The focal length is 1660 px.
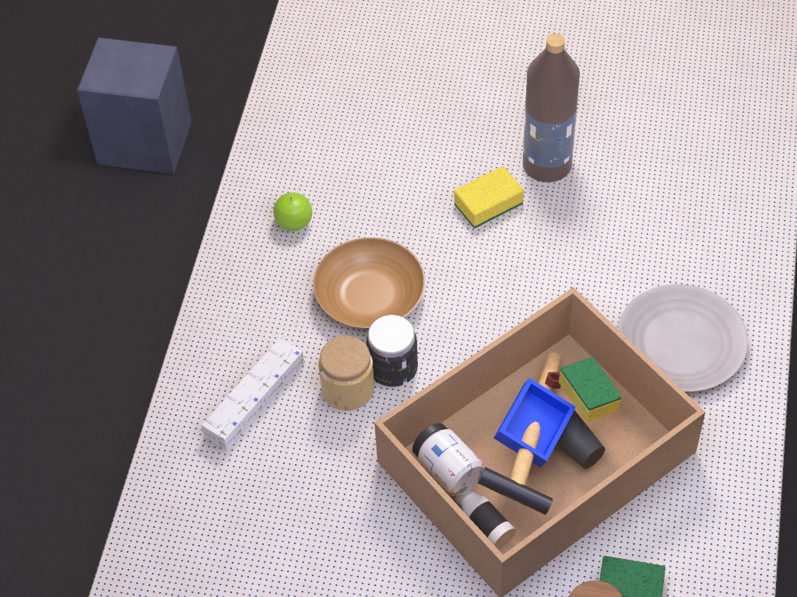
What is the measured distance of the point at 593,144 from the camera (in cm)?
296.8

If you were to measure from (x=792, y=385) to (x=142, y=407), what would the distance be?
139.9 centimetres

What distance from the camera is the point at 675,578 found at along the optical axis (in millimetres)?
2473

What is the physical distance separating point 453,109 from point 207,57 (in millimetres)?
1304

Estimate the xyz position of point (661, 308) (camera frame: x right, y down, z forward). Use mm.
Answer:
(437, 17, 2747)

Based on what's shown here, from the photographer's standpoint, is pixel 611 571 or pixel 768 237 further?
pixel 768 237

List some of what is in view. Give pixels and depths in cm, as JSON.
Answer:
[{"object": "bottle", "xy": [550, 112], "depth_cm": 277.0}]

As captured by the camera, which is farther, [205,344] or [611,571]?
[205,344]

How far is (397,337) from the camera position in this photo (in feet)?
8.589

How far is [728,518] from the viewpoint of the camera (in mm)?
2529

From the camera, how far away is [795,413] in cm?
351.5

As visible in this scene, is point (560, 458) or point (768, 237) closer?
point (560, 458)

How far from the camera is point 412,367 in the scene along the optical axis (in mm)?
2660

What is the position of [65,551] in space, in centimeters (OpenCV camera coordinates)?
(-67.8, 51.6, 337.5)

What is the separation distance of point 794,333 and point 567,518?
138.3 cm

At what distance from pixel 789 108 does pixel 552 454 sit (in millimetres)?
854

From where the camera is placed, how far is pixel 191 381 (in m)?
2.701

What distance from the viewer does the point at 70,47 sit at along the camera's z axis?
4199mm
